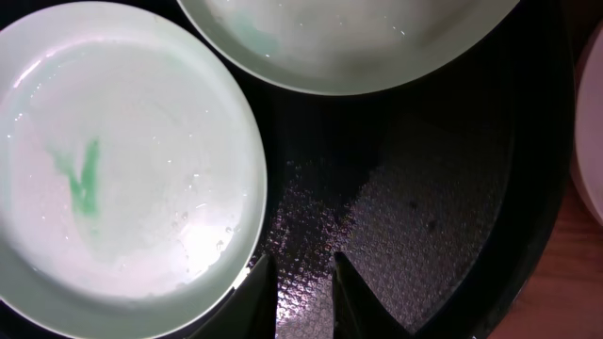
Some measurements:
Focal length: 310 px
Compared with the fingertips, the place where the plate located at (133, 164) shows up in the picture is higher.
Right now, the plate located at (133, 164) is 133 millimetres from the gripper tips.
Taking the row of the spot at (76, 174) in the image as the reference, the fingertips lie below it.
